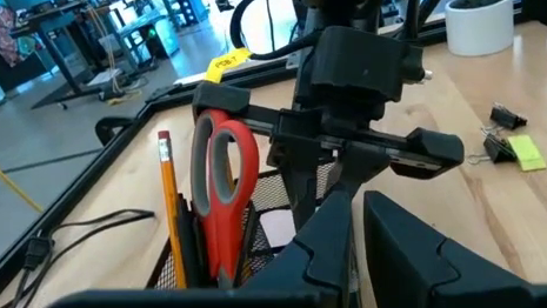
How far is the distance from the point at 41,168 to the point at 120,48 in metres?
1.609

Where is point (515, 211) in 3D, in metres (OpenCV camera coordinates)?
(0.195, 0.046, 0.287)

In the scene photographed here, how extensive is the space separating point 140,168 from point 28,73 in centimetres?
528.3

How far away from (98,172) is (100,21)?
12.633 ft

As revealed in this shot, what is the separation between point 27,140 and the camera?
3.621m

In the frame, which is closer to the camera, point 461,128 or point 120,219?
point 461,128

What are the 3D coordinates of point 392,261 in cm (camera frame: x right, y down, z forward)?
(2.4, 2.2, 7.5)

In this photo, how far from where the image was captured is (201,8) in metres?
4.739

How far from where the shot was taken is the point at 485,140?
0.357 meters

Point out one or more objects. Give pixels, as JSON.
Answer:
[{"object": "orange pencil", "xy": [167, 198]}]

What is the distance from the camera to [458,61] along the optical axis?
0.537 metres

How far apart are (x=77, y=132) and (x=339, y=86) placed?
360.2 cm

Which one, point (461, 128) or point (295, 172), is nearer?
point (295, 172)

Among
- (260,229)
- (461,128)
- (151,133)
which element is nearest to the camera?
(260,229)

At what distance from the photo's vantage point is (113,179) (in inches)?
22.47

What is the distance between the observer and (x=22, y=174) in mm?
2979

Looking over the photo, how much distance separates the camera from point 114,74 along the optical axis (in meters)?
3.920

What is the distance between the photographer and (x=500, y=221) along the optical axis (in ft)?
0.933
